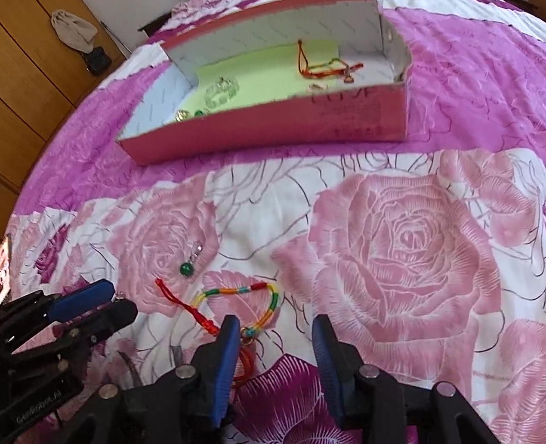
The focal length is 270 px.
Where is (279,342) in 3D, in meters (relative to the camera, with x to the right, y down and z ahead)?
(0.003, 0.062, 0.127)

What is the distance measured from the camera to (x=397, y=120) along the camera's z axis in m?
0.16

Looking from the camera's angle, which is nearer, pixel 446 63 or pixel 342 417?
pixel 342 417

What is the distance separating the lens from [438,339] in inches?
3.90

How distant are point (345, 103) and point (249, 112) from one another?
2.60 inches

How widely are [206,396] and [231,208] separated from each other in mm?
137

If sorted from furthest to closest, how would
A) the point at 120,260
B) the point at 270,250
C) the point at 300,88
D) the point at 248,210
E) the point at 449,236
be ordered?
the point at 300,88
the point at 120,260
the point at 248,210
the point at 270,250
the point at 449,236

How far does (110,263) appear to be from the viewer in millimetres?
203

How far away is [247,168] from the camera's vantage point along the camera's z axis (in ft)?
0.67

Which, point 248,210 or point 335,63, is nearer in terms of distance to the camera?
point 248,210

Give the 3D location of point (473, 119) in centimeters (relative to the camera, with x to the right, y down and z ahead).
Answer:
(16.0, -9.0, 15.7)

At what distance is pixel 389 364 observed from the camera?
10.2 centimetres

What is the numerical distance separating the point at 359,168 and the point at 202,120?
0.12m

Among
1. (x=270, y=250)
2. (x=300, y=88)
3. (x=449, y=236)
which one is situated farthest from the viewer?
(x=300, y=88)

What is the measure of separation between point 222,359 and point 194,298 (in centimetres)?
8.5

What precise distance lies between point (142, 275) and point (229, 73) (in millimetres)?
269

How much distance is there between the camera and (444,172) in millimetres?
146

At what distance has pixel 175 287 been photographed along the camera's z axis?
17.1 cm

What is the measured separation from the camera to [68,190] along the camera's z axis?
0.30m

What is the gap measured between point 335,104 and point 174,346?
0.19 meters

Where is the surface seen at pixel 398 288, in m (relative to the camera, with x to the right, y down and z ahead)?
(0.064, 0.033, 0.121)

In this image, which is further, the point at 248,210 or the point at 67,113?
the point at 67,113

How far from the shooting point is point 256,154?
209mm
